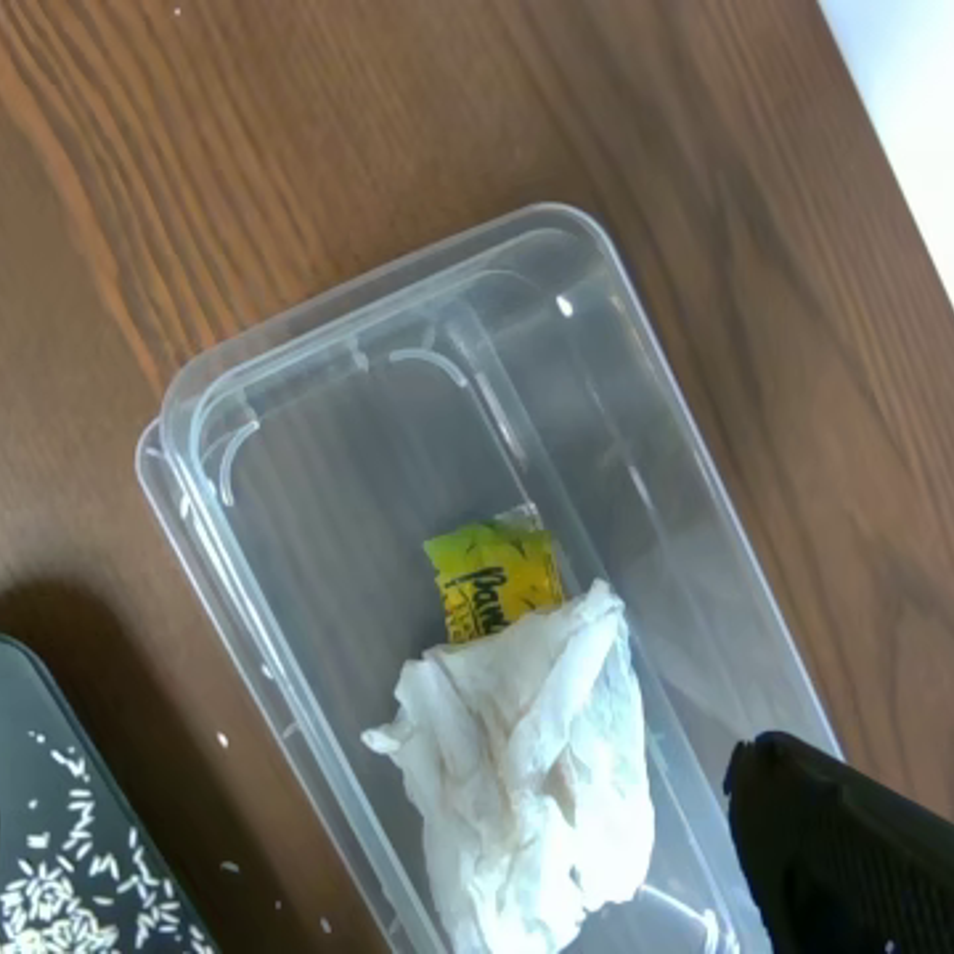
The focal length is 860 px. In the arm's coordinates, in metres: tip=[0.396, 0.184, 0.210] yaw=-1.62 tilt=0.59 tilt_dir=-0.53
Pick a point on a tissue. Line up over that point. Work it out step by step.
Tissue: at (512, 740)
Where the gripper would land: (162, 607)
Gap right in the picture ≈ 0.115 m
Gap up in the picture ≈ -0.043 m
Picture right, in the arm's axes = (cos(yaw), sin(yaw)) = (cos(-1.62), sin(-1.62)) = (-0.049, -0.999)
Picture up, in the arm's axes = (-sin(yaw), cos(yaw)) = (0.999, -0.049)
Move = gap right × picture right + gap up × picture up = 0.115 × (-0.049, -0.999) + (-0.043) × (0.999, -0.049) = (-0.049, -0.113) m
New position = tip + move = (0.396, 0.184) + (-0.049, -0.113) = (0.347, 0.071) m
Length of the move = √((-0.049)² + (-0.113)²) = 0.123 m
Lined up already (within 0.02 m)? 0.123 ≥ 0.02, so no
